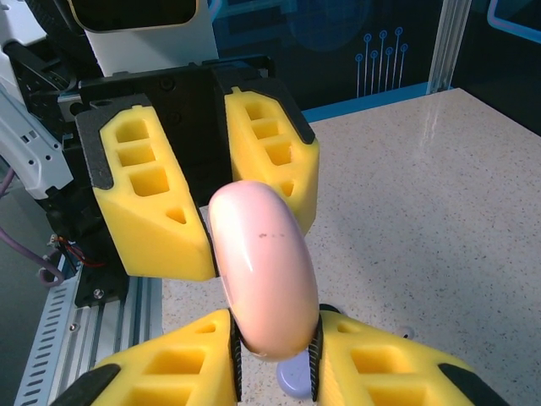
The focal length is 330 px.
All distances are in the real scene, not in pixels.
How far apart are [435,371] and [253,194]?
5.1 cm

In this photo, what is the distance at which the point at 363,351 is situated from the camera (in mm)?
69

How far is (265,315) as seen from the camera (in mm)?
70

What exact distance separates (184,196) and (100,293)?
1.438ft

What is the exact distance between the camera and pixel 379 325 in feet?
1.280

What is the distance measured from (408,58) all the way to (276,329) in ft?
2.862

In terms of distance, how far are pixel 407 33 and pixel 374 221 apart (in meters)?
0.500

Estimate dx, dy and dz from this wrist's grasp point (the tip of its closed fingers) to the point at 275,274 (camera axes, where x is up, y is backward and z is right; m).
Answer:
(0.020, 0.024, 0.000)

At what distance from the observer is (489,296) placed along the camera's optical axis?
0.398 m

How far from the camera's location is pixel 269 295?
69mm

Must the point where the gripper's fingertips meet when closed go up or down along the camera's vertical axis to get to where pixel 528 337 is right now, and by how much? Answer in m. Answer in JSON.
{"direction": "down", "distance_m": 0.109}

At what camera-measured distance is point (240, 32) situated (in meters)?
0.664

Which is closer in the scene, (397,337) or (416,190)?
(397,337)

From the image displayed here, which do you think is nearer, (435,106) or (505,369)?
(505,369)

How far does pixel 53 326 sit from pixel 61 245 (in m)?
0.122

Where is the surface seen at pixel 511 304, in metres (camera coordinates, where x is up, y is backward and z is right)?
(-0.116, -0.387, 0.284)

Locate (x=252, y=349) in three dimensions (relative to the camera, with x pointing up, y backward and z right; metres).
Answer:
(-0.033, -0.076, -0.004)

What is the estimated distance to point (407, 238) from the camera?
47.6 centimetres

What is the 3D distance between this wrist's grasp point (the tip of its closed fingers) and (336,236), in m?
0.415

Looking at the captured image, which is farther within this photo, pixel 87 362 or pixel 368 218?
pixel 368 218

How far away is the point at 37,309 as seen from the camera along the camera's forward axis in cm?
47.0

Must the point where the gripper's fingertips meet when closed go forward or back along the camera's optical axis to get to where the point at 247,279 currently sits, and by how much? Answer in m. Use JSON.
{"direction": "back", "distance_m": 0.023}

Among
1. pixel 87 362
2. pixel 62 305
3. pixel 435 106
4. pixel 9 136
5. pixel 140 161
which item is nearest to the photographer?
pixel 140 161

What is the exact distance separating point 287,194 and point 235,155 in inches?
1.17

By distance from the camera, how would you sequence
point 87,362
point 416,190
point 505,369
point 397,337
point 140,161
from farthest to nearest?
point 416,190 → point 87,362 → point 505,369 → point 140,161 → point 397,337

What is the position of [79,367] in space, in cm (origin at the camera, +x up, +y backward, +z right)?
(-19.6, -39.8, -23.4)

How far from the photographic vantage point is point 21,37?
0.234 metres
